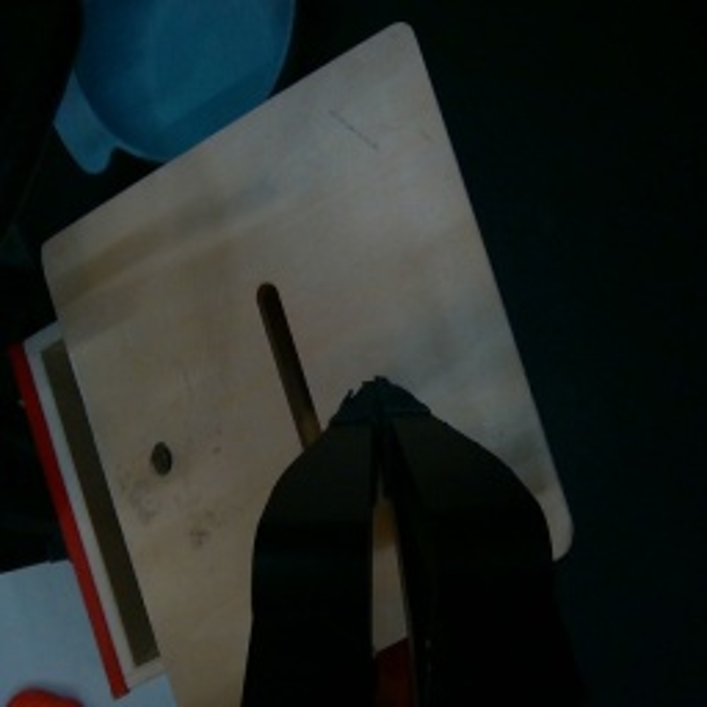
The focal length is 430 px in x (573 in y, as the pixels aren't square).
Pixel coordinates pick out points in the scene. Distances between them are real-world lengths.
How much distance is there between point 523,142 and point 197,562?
19.4 cm

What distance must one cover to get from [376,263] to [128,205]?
0.263ft

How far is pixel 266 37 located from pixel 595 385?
0.673 ft

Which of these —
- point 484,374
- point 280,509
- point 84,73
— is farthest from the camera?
point 84,73

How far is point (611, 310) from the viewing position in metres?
0.202

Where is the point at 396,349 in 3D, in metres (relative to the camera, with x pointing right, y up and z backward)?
(0.013, 0.001, -0.127)

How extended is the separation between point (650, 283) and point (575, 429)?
62 millimetres

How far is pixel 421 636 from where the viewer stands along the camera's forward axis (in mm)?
102

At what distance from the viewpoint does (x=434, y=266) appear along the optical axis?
4.95 inches

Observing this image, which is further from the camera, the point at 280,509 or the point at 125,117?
the point at 125,117

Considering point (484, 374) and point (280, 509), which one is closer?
point (280, 509)

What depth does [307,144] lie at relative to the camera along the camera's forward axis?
0.424 ft

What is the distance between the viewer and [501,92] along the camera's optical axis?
0.207 metres

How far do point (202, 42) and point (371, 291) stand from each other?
0.531 ft

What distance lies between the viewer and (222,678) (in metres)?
0.134

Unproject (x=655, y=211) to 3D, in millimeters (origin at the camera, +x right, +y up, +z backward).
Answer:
(143, 50, -200)

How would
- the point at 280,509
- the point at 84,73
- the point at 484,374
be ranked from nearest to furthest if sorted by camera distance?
the point at 280,509, the point at 484,374, the point at 84,73

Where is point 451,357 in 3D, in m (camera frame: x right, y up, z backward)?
(0.029, -0.001, -0.126)

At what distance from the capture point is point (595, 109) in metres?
0.203

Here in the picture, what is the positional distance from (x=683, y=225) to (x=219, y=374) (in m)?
0.212

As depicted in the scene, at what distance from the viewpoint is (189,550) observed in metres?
0.135

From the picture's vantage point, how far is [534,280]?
0.205 m
